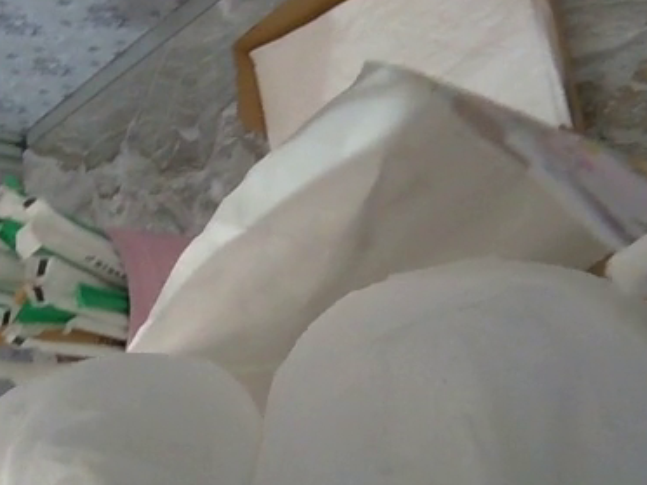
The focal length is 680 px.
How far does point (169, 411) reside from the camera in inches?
3.73

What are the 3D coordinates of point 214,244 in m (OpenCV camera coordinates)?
(-0.028, 0.001, 0.171)

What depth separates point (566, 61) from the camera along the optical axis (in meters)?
0.372

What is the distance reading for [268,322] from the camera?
186mm

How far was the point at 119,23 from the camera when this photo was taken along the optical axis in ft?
2.207

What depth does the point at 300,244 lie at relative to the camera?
172 mm

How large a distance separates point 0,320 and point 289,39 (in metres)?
0.272

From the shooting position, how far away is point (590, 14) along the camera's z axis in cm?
38.3

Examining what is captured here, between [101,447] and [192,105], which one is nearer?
[101,447]

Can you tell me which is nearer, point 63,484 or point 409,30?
point 63,484

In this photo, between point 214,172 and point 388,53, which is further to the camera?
point 214,172

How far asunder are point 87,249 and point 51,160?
0.488 m

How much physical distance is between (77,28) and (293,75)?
0.312 metres

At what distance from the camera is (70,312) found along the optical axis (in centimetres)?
34.6

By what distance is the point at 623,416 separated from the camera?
9.2 centimetres

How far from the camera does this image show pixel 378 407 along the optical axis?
0.091m

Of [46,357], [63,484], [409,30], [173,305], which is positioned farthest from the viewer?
[409,30]

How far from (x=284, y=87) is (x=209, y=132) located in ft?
0.429

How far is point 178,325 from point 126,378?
0.079 meters

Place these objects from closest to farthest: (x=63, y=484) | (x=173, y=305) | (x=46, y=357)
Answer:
(x=63, y=484) → (x=173, y=305) → (x=46, y=357)

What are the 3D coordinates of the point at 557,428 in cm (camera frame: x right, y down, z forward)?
(3.0, 2.4, 8.9)

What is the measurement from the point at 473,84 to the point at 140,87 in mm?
398

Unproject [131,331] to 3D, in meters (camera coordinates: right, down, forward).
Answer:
(-0.109, 0.050, 0.375)
